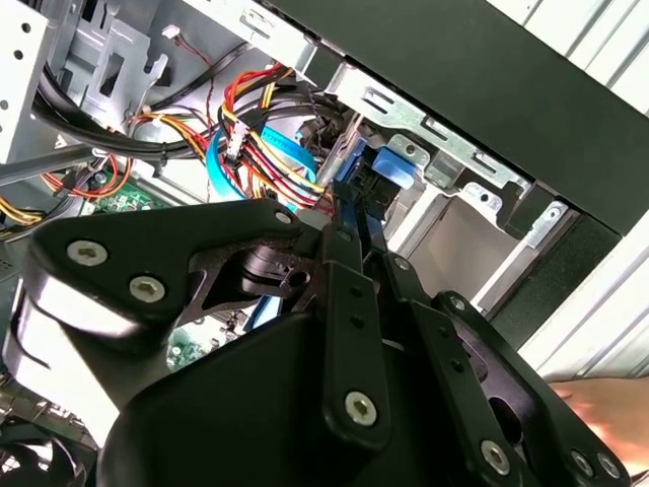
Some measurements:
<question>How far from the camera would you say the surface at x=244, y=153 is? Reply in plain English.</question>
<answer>It's roughly 0.161 metres from the lens.</answer>
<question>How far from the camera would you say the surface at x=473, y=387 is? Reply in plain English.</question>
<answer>It's roughly 0.081 metres from the lens.</answer>
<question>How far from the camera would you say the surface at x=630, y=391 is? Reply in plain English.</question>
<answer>It's roughly 0.355 metres from the lens.</answer>
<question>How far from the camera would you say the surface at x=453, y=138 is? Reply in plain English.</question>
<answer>It's roughly 0.143 metres from the lens.</answer>
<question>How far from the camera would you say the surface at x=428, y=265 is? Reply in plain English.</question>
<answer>It's roughly 0.288 metres from the lens.</answer>
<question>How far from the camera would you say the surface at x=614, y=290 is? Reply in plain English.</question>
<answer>It's roughly 0.343 metres from the lens.</answer>
